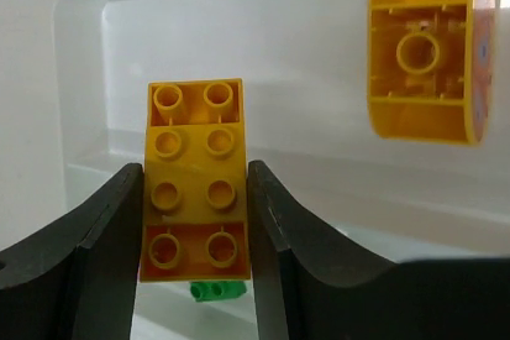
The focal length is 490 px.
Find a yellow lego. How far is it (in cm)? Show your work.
Position in the image: (195, 153)
Edge pixels: (187, 82), (195, 280)
Apparent span = √((195 − 187)² + (280 − 82)²) = 198 px
Physical span ≈ 6.2 cm
Distance = focal length × physical span ÷ apparent span = 490 × 6.2 ÷ 198 = 15.3 cm
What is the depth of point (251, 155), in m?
0.246
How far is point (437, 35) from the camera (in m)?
0.147
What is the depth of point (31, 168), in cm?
38.4
